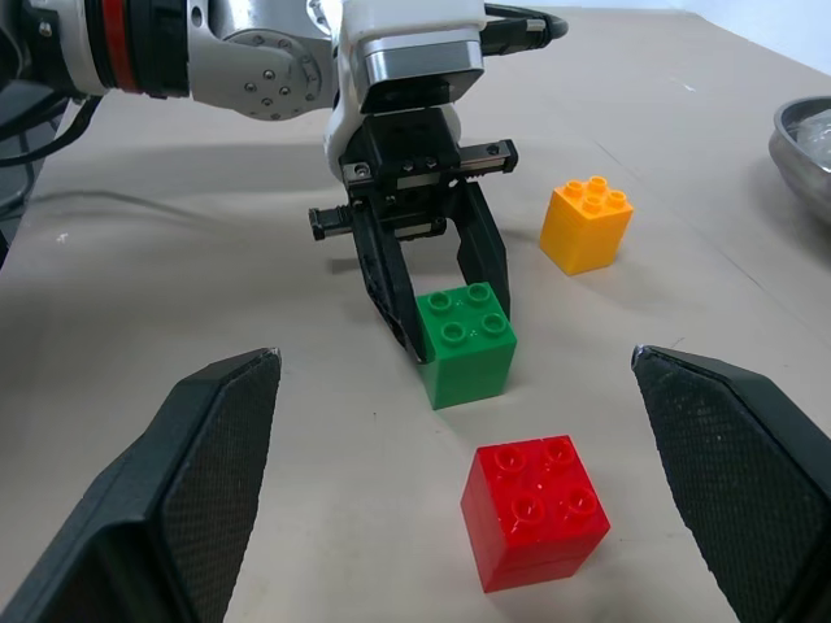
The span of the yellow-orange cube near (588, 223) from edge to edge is 4.1 cm.
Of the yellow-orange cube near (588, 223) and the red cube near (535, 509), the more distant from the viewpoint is the yellow-orange cube.
